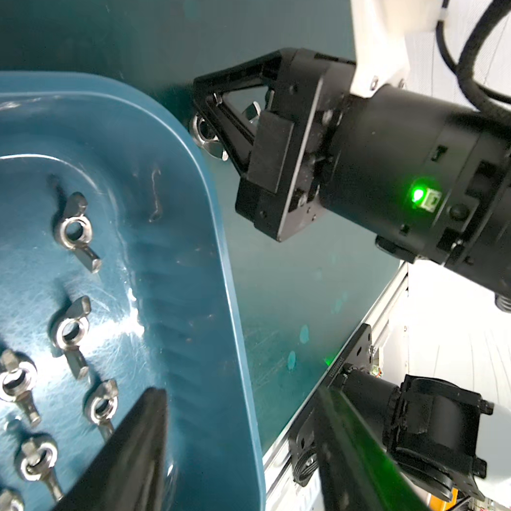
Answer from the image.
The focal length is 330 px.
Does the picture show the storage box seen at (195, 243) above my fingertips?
yes
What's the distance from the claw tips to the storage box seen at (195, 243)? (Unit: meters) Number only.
0.069
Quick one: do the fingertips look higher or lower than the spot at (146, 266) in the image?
lower
